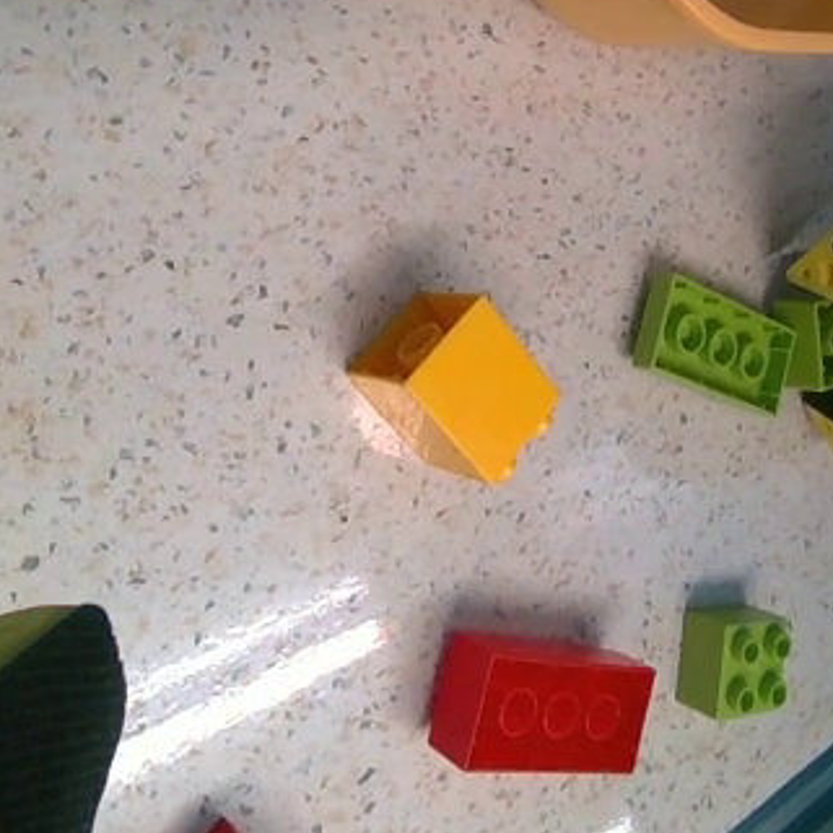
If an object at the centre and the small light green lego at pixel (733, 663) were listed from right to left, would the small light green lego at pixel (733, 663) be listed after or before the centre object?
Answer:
before
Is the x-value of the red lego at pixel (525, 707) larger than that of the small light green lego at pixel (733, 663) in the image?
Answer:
no
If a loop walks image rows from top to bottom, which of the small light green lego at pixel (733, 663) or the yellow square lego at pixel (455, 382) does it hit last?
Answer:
the small light green lego
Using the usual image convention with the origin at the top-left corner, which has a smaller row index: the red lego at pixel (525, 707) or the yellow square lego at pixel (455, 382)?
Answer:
the yellow square lego
